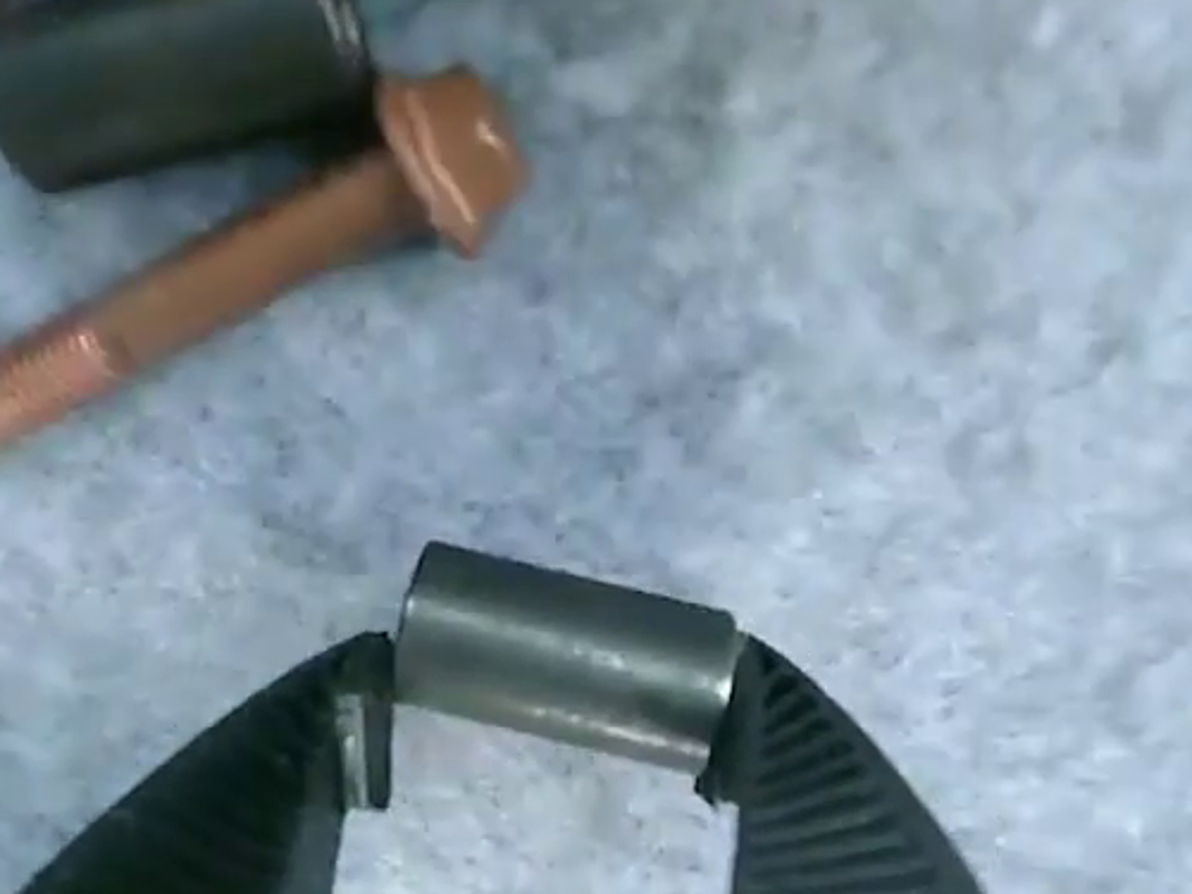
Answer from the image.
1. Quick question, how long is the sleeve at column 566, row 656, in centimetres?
3.5 cm
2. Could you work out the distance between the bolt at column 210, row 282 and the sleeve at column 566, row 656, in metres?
0.053 m
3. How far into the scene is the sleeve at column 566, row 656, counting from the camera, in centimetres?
11.0 cm
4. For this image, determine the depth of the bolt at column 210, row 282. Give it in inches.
4.4 in
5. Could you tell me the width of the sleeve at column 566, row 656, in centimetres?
1.7 cm
